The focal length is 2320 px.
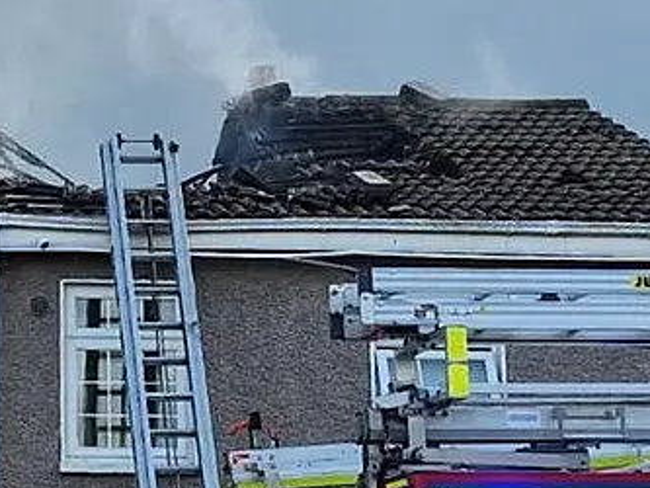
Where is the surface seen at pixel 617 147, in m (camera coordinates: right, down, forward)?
(2.21, -0.73, 17.77)

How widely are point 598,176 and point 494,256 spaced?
1.75 m

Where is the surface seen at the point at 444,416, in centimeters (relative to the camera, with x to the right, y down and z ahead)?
(31, 45, 606)

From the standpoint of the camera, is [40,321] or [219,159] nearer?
[40,321]

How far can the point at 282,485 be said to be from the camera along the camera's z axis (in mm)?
7290

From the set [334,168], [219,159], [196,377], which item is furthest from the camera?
[219,159]

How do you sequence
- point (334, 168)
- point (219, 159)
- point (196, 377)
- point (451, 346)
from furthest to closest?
point (219, 159) → point (334, 168) → point (196, 377) → point (451, 346)

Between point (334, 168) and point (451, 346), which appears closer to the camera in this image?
point (451, 346)

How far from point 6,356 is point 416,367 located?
895cm

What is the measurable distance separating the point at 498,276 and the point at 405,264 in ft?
28.2

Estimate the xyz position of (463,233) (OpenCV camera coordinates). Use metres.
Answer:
(0.90, -0.07, 15.22)

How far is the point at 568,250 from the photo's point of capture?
1537 centimetres

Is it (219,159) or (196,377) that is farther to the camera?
(219,159)

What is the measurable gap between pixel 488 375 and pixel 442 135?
951 cm

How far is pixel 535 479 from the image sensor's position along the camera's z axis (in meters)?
5.89

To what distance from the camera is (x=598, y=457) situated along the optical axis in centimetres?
708

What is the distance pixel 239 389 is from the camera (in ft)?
48.9

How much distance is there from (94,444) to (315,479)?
25.0 feet

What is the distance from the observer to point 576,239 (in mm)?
15371

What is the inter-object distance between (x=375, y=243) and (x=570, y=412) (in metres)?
8.90

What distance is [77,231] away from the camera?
1468cm

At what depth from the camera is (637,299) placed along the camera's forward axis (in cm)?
622

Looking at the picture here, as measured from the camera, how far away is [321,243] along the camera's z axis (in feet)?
49.3
